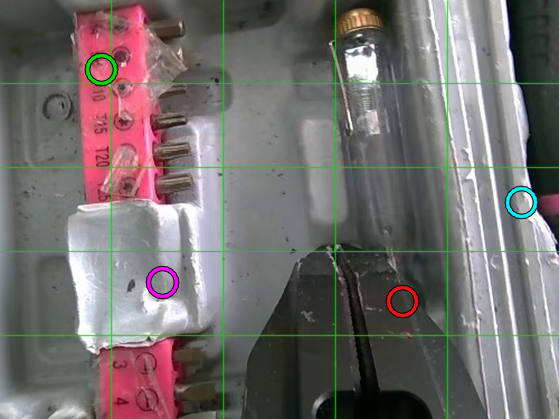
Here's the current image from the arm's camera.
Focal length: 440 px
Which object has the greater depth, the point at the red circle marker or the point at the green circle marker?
point at the green circle marker
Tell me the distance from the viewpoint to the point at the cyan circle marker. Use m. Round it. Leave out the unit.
0.09
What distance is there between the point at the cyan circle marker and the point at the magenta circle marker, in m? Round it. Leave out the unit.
0.08
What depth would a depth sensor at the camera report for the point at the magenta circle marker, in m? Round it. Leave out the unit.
0.10
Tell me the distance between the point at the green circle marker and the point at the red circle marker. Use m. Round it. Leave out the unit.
0.08
